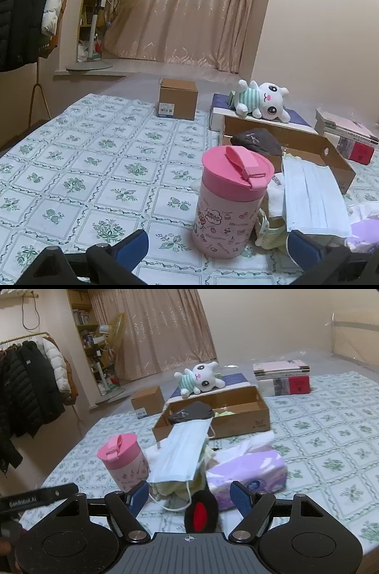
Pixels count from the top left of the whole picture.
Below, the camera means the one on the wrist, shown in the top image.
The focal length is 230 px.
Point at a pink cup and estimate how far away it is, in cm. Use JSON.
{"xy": [234, 203], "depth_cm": 26.3}
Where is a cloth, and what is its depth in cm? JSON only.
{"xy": [71, 166], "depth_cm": 40.1}
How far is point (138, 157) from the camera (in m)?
0.484
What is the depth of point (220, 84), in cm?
132.4
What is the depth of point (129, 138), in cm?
54.8
